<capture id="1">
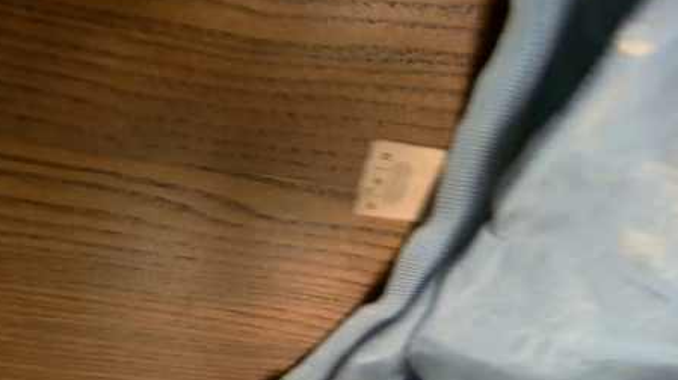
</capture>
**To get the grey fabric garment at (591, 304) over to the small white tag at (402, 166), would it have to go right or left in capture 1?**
left

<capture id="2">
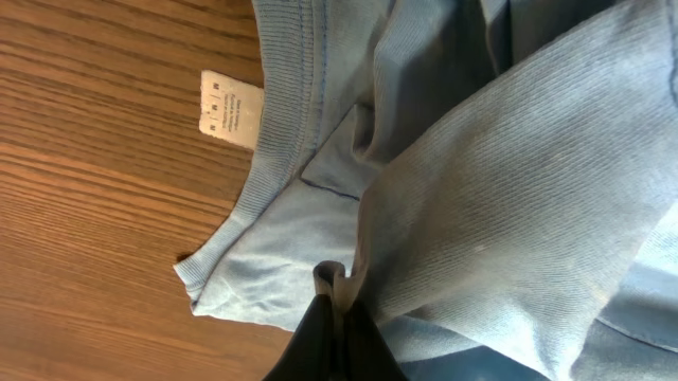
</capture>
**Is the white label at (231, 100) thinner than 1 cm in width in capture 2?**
No

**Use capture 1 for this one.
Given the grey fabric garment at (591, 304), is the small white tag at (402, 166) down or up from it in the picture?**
up

